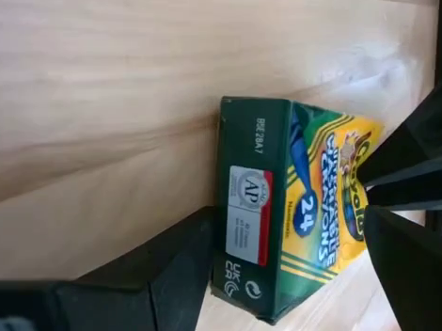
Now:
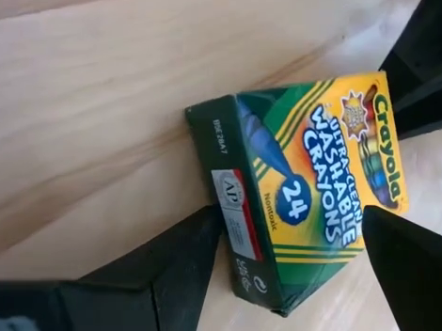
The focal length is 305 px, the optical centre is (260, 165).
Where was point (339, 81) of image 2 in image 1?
[356, 119]
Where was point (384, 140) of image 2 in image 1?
moved
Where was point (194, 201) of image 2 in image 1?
[198, 199]
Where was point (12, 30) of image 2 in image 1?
out of view
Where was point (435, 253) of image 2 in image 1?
on the gripper
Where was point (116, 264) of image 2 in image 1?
on the gripper
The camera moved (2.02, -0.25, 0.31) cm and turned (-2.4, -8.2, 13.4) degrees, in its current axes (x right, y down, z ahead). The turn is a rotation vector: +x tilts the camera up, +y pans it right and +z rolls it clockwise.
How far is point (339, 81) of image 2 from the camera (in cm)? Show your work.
Same point in image 1: (356, 119)
Lens distortion: small
Corrected for the turn = (356, 119) rotated by (2.4, 8.2, -13.4) degrees = (391, 75)
Disparity in x = 391 - 339 = 52 px
Pixels from centre = 391 - 260 = 131 px
Depth = (focal length * move right - pixels from centre * move ahead) / disparity = (305 * 2.02 - 131 * 0.31) / 52 = (616.1 - 40.61) / 52 = 575.49 / 52 = 11.1 cm
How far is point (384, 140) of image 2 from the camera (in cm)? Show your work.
Same point in image 1: it moved, so can't triangulate
Depth by eye: about 13.6 cm
